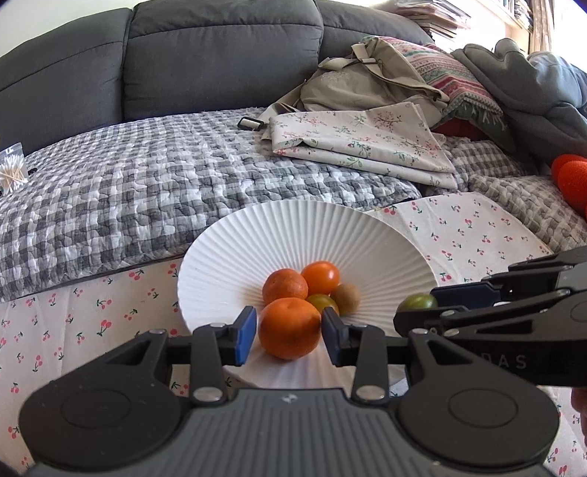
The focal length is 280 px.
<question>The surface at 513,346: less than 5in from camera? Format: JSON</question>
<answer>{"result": true}</answer>
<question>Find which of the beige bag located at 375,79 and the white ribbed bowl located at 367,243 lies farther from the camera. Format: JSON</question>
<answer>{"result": "beige bag"}</answer>
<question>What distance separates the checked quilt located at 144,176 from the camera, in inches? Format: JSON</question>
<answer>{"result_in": 11.9}</answer>
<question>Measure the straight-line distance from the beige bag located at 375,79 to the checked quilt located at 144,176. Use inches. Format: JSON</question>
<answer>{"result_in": 22.3}</answer>
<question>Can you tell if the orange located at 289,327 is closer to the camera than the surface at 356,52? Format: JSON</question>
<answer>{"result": true}</answer>
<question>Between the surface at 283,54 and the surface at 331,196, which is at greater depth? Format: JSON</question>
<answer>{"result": "surface at 283,54"}</answer>
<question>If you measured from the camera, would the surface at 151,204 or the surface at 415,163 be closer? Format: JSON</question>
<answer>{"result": "surface at 151,204"}</answer>
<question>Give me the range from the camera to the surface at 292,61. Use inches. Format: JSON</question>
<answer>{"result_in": 26.1}</answer>
